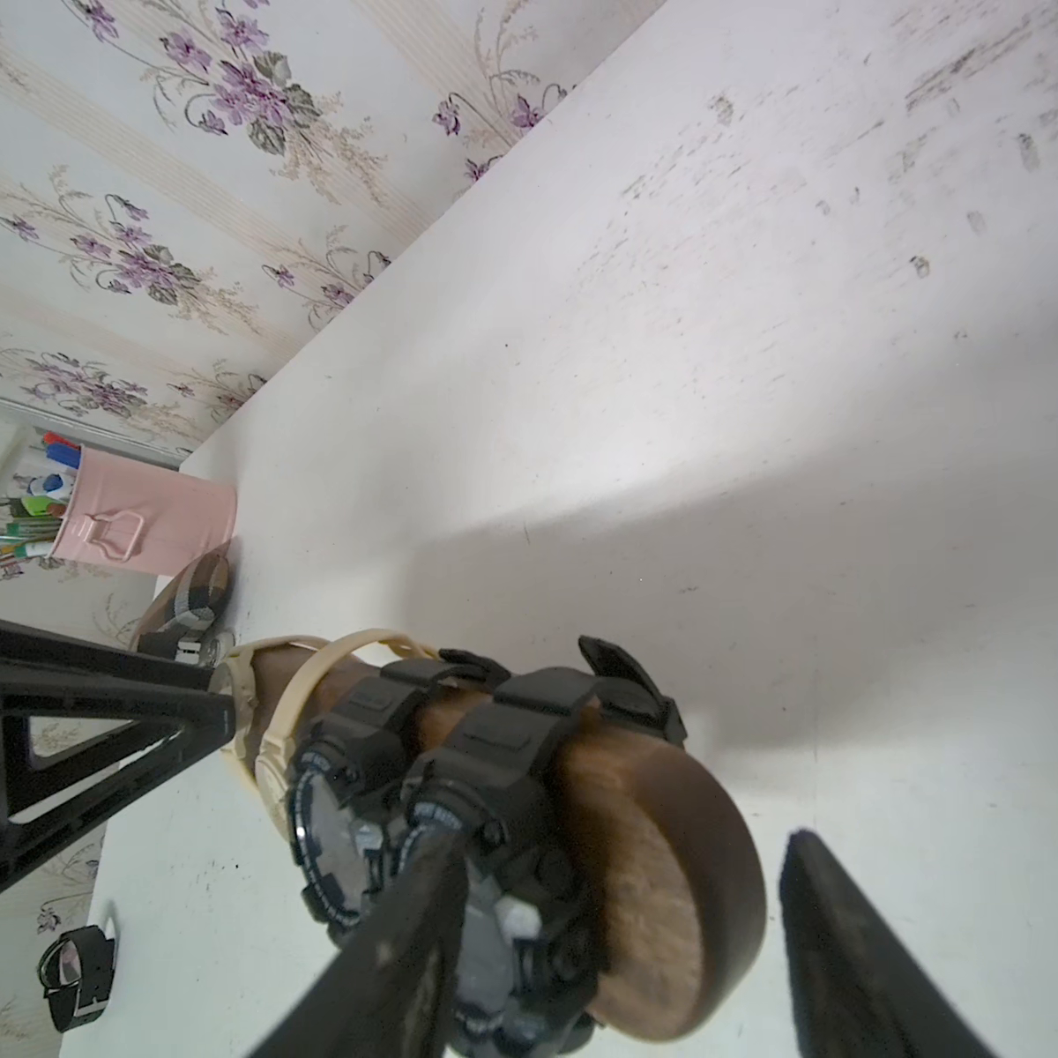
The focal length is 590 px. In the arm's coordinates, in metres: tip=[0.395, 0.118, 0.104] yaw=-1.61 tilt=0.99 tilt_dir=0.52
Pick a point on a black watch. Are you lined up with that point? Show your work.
Black watch: pixel (356, 828)
Where the gripper would land, going straight down: (655, 854)
Error right in the picture ≈ -0.082 m
Error up in the picture ≈ -0.001 m
Picture right, in the arm's axes = (cos(yaw), sin(yaw)) = (cos(-1.61), sin(-1.61)) = (-0.039, -0.999)
Picture up, in the arm's axes = (-sin(yaw), cos(yaw)) = (0.999, -0.039)
Move = error right · picture right + error up · picture up = -0.082 · (-0.039, -0.999) + (-0.001) · (0.999, -0.039) = (0.002, 0.082) m
New position = tip + move = (0.395, 0.118) + (0.002, 0.082) = (0.397, 0.200) m
Length of the move = √(0.002² + 0.082²) = 0.082 m
Lined up (within 0.02 m)? 0.082 ≥ 0.02, so no
